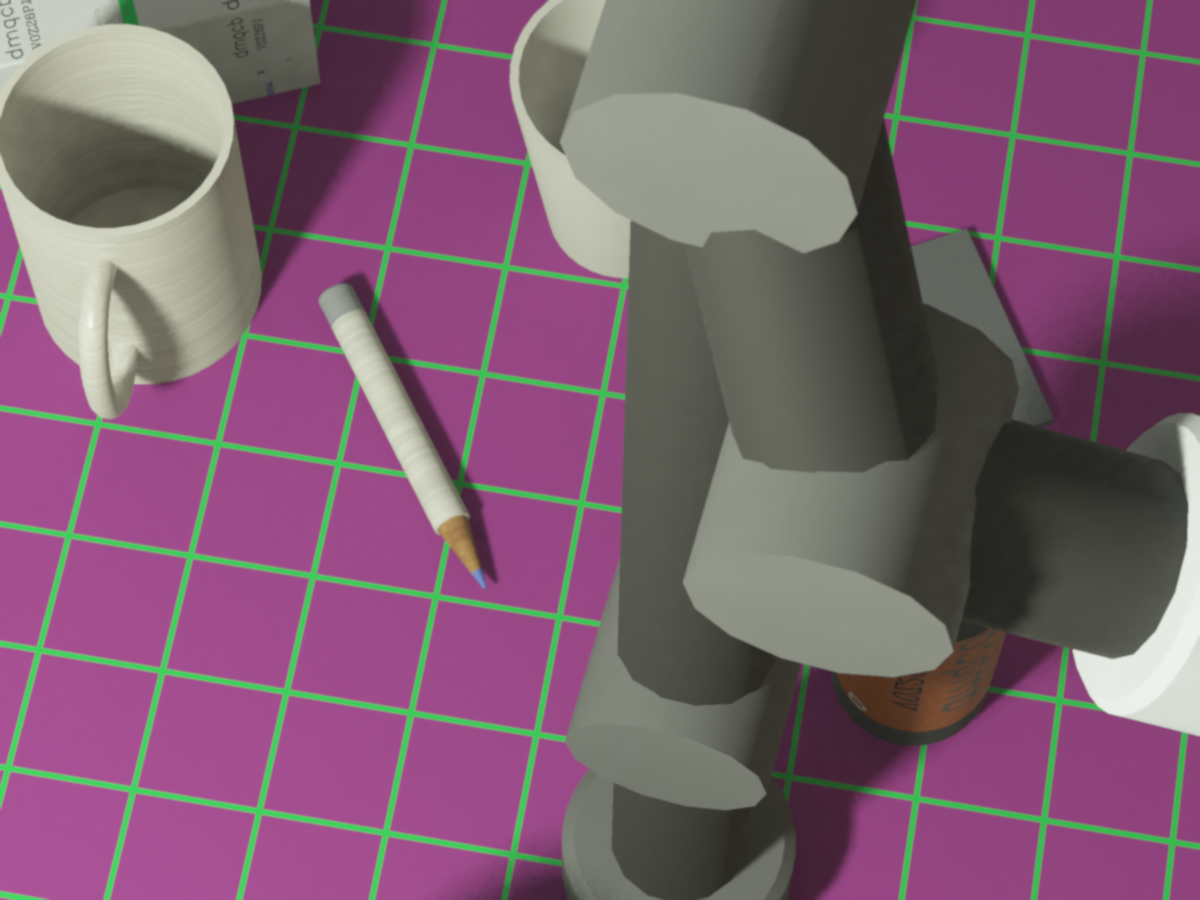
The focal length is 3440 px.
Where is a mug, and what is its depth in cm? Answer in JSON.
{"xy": [124, 165], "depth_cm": 125.9}
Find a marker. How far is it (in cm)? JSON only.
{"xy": [401, 423], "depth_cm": 122.6}
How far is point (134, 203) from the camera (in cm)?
127.3
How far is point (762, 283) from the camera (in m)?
0.69
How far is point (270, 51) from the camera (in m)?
1.27
